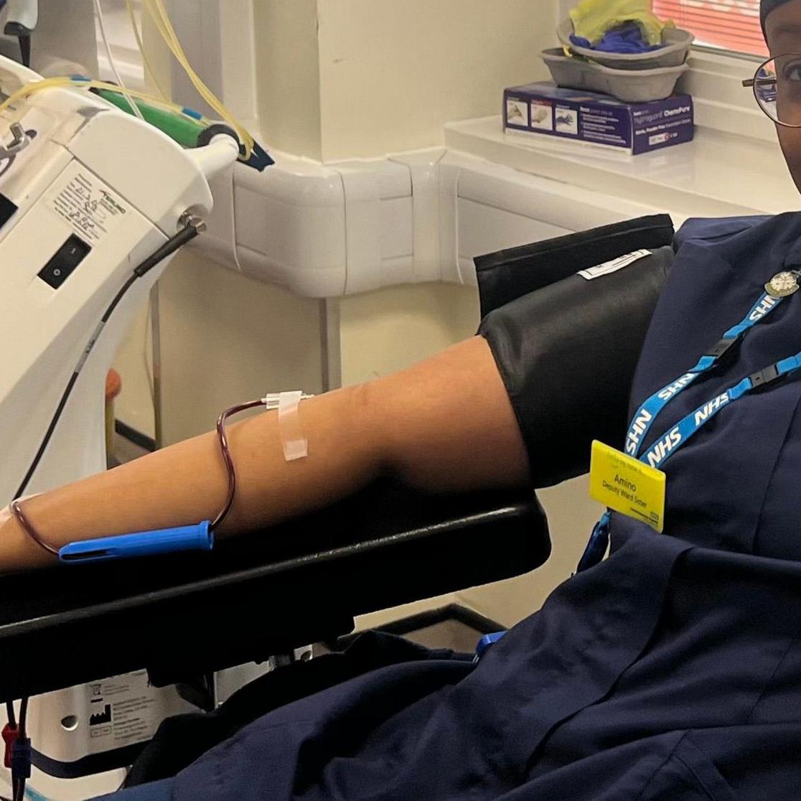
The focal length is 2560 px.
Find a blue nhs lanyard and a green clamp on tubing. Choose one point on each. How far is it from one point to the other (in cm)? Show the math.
Blue nhs lanyard: at (753, 380), depth ≈ 143.0 cm
Green clamp on tubing: at (184, 126), depth ≈ 193.3 cm
Gap across the image ≈ 44.3 cm
Depth gap = 193.3 - 143.0 = 50.3 cm
Straight-line distance = √(gap across the image² + depth gap²) = √(44.3² + 50.3²) = 67.0 cm
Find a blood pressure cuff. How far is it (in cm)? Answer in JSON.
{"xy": [572, 334], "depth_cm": 156.4}
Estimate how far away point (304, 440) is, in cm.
153.7
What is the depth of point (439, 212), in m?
2.34
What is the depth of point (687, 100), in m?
2.31
